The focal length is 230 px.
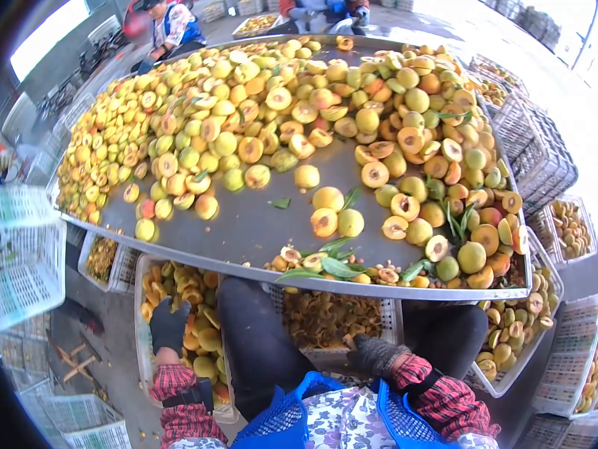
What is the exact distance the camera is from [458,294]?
350mm

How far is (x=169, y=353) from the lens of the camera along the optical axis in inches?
12.37

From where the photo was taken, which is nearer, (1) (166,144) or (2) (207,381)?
(2) (207,381)

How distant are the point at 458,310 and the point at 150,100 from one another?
1.234 meters

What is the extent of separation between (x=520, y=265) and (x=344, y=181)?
0.527 m

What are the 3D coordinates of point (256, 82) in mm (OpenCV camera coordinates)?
(-131, -399, 559)

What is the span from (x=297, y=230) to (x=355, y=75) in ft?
1.418

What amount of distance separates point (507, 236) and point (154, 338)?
755mm

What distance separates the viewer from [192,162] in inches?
22.04

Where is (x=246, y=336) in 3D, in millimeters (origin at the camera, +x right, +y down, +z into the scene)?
(-99, 202, 377)

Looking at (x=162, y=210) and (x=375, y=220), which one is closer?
(x=375, y=220)

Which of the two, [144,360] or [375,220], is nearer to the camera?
[375,220]

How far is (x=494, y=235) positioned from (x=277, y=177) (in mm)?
539

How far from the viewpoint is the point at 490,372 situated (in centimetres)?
39.2

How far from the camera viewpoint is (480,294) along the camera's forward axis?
0.339 metres

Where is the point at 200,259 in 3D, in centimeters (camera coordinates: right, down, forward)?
(-20.8, 7.2, 45.1)

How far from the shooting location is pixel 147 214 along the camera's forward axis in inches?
21.26

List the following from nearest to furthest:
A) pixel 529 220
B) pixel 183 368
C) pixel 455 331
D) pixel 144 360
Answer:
1. pixel 183 368
2. pixel 455 331
3. pixel 144 360
4. pixel 529 220

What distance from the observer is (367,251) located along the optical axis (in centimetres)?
45.6

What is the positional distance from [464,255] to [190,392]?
607 mm

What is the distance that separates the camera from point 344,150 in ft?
1.969

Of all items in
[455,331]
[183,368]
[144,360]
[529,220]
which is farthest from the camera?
[529,220]

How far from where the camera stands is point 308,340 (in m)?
0.675
